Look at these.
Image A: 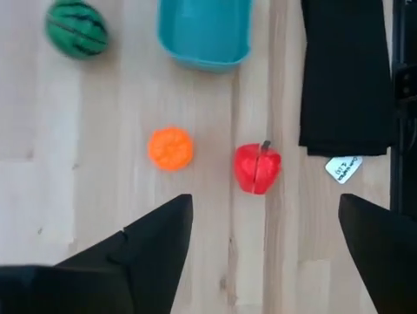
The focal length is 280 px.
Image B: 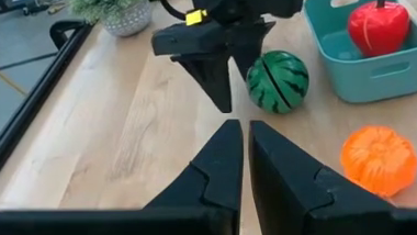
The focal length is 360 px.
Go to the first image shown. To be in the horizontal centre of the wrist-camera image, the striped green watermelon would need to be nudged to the right.
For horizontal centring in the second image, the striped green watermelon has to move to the left.
